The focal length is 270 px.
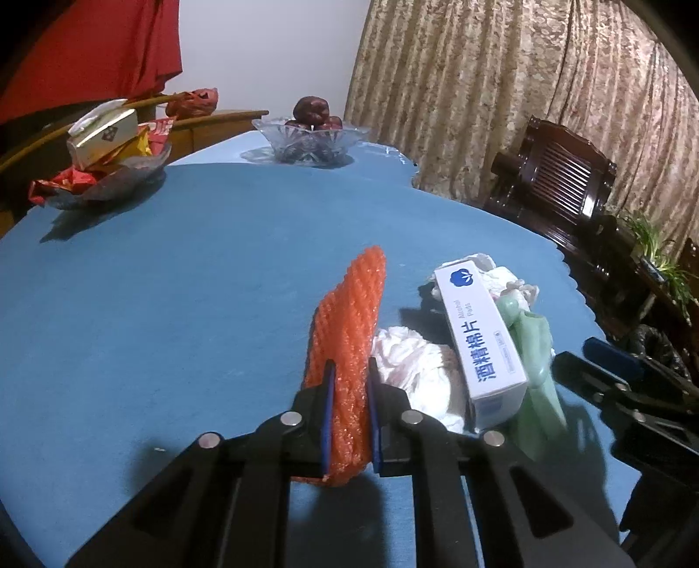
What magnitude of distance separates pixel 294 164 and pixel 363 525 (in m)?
0.59

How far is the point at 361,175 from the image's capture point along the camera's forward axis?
504 millimetres

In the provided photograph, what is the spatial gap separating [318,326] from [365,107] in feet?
8.06

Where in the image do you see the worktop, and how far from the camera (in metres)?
[175, 270], 0.208 metres

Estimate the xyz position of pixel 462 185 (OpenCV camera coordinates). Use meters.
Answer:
(0.889, -0.884, 1.851)

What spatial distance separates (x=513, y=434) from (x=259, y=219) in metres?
0.32

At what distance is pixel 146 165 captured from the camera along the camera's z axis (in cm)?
27.5

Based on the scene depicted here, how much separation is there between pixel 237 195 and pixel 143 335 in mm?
249

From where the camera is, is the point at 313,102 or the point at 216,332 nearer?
the point at 216,332

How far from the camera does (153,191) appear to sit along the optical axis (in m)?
0.33

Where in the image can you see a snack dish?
(112, 178)

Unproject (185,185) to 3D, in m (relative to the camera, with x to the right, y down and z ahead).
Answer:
(-0.269, -0.183, 0.350)

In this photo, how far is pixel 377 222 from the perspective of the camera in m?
0.33

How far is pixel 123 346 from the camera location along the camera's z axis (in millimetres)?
140

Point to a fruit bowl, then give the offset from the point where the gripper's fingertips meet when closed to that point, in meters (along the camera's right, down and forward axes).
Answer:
[310,139], offset (-0.075, -0.341, 0.321)

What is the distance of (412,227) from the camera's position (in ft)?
1.10

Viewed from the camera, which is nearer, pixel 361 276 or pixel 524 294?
pixel 361 276

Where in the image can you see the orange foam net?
(347,350)

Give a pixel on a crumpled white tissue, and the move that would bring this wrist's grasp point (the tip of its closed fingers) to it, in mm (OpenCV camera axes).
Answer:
[411, 372], offset (34, 6, 8)

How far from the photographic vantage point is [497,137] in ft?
4.88

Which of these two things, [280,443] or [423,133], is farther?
[423,133]

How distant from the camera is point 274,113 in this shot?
58.92 inches
